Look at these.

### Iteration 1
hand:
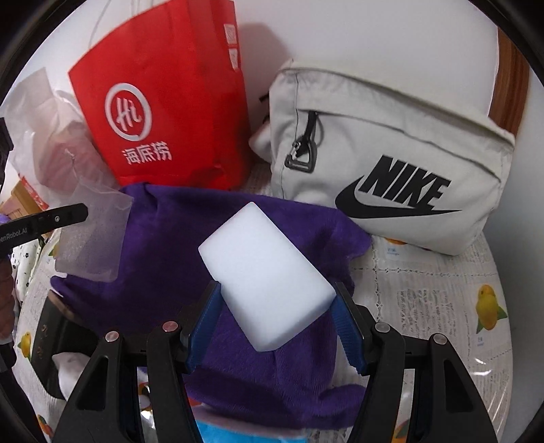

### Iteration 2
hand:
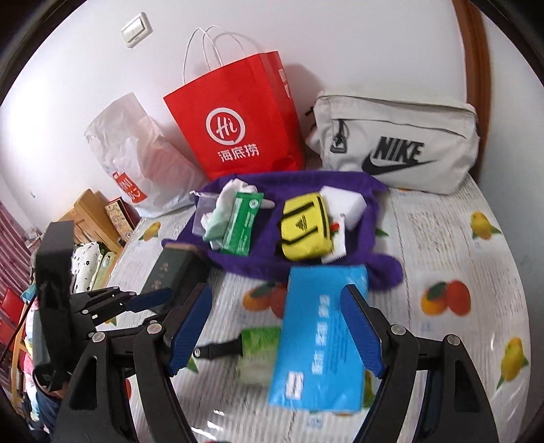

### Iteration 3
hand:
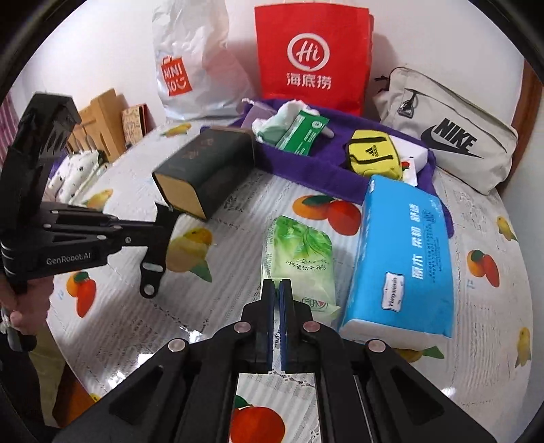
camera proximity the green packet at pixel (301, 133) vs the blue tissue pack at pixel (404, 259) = the blue tissue pack
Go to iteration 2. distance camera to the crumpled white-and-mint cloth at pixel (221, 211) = 362 mm
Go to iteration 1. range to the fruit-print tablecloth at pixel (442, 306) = 166 mm
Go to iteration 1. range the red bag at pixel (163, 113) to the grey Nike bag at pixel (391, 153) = 236 mm
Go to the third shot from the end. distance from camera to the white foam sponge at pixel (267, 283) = 103 mm
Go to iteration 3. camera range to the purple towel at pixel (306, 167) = 252 mm
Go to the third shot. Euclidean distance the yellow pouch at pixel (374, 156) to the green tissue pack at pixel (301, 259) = 197 mm
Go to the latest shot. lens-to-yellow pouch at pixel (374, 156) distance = 250 mm
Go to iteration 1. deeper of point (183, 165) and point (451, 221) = point (183, 165)
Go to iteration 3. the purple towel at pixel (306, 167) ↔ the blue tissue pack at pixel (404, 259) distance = 166 mm
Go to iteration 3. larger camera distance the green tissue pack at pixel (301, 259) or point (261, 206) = point (261, 206)
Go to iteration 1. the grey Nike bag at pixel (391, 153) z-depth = 163 mm
